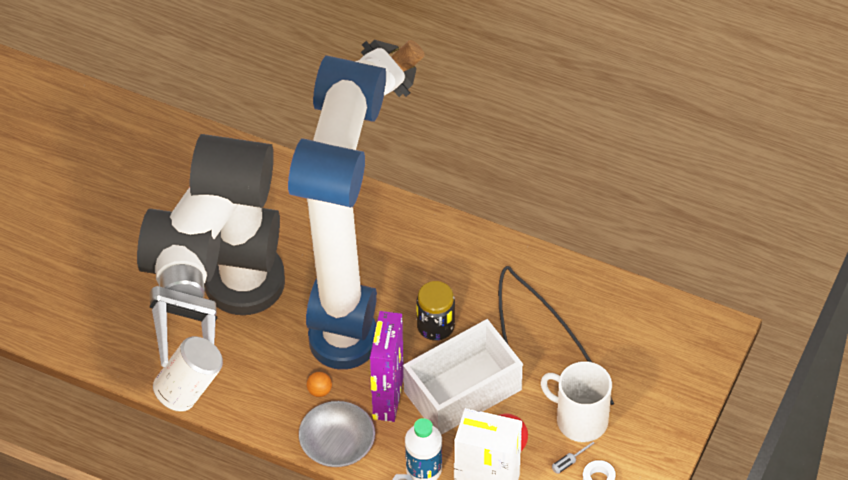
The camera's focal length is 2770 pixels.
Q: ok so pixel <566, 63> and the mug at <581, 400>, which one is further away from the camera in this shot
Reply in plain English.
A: That would be pixel <566, 63>.
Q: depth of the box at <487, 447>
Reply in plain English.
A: Maybe 14.5 feet.
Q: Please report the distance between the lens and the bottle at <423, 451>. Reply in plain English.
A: The depth is 14.8 feet.
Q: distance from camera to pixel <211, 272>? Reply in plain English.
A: About 15.1 feet.
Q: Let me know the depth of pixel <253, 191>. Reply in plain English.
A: About 14.8 feet from the camera.
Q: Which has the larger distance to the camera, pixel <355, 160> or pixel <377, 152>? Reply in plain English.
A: The farther one is pixel <377, 152>.
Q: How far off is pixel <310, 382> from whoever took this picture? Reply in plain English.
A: 15.3 feet.
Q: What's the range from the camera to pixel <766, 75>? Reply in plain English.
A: 19.8 feet or so.
